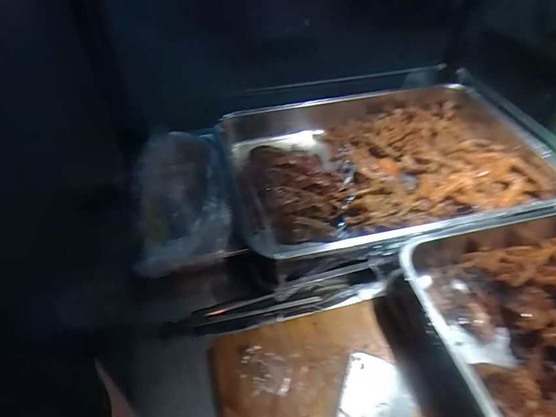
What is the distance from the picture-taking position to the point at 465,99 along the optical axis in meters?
0.891

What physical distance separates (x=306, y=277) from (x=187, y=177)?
0.369 metres

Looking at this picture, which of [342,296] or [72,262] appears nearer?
[342,296]

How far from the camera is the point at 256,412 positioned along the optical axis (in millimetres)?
457

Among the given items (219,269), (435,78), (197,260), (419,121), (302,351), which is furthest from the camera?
(435,78)

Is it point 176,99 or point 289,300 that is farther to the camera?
point 176,99

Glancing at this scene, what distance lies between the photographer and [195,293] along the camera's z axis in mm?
634

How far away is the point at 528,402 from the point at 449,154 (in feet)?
1.605

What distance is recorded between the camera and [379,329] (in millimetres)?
549

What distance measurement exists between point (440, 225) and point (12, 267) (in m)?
0.721

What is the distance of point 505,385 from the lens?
1.444 ft

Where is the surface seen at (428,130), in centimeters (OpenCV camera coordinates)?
(33.4, -17.3, 82.8)

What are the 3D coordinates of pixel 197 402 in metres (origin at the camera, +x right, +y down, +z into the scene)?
(-0.112, 0.270, 0.511)

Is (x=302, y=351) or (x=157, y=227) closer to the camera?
(x=302, y=351)

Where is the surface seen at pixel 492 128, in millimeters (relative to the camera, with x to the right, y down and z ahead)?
(479, -179, 837)

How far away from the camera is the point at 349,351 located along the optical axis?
1.710ft

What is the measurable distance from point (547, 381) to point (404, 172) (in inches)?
16.43

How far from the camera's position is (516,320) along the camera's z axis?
50.6cm

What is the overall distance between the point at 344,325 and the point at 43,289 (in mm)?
535

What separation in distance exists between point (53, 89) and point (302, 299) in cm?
69.6

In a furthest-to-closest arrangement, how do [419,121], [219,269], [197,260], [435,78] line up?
[435,78] > [419,121] > [219,269] > [197,260]

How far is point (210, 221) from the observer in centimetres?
57.1

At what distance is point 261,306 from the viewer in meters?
0.578
